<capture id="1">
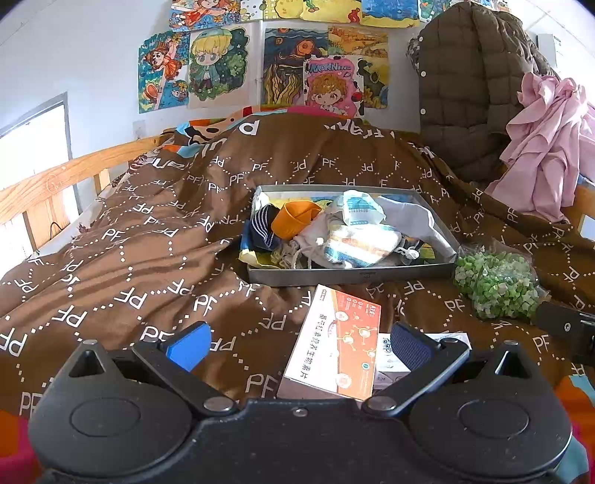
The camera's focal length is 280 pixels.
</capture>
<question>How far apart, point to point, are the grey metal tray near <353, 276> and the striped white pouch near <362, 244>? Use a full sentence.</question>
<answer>The vector from the grey metal tray near <353, 276> to the striped white pouch near <362, 244> has a length of 4.9 centimetres.</answer>
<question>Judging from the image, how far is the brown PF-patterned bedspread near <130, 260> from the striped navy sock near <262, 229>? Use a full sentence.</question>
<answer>The distance of the brown PF-patterned bedspread near <130, 260> from the striped navy sock near <262, 229> is about 19.6 centimetres.</answer>
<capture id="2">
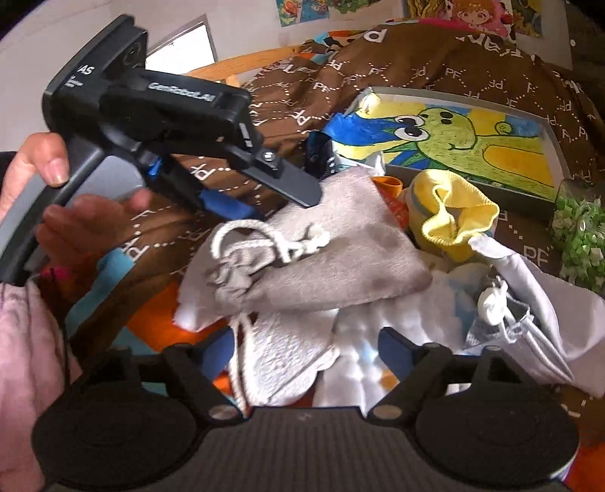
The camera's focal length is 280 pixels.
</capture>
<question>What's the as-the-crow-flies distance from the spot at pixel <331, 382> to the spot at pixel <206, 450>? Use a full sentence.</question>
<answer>The distance separating the spot at pixel <331, 382> and the spot at pixel <206, 450> is roughly 13.2 centimetres.</answer>
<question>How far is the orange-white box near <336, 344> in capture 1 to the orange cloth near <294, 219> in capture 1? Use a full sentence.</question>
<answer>As the crow flies, the orange-white box near <336, 344> in capture 1 to the orange cloth near <294, 219> in capture 1 is 20.0 centimetres.</answer>
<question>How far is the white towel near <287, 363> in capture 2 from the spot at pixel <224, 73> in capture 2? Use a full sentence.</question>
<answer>The distance of the white towel near <287, 363> in capture 2 from the spot at pixel <224, 73> in capture 2 is about 76.9 centimetres.</answer>
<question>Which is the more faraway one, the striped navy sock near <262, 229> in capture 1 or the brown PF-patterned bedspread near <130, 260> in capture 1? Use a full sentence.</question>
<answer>Checking the striped navy sock near <262, 229> in capture 1 against the brown PF-patterned bedspread near <130, 260> in capture 1, the farther from the camera turns out to be the striped navy sock.</answer>
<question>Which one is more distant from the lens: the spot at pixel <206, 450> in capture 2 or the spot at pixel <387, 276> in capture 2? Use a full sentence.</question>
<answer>Of the spot at pixel <206, 450> in capture 2 and the spot at pixel <387, 276> in capture 2, the more distant from the viewpoint is the spot at pixel <387, 276> in capture 2.</answer>
